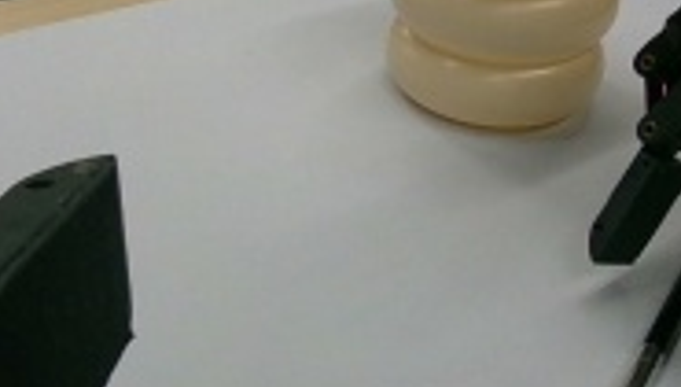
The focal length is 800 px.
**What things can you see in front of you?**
A rounded ridged object, angular gripper-like parts and a thin rod

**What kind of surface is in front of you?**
It is a plain, smooth, pale grey or white surface.

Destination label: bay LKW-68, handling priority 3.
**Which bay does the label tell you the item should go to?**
Bay LKW-68

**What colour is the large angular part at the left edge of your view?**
Black

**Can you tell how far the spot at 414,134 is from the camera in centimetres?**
35.0 cm

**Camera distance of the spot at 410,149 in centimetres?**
34.1 cm

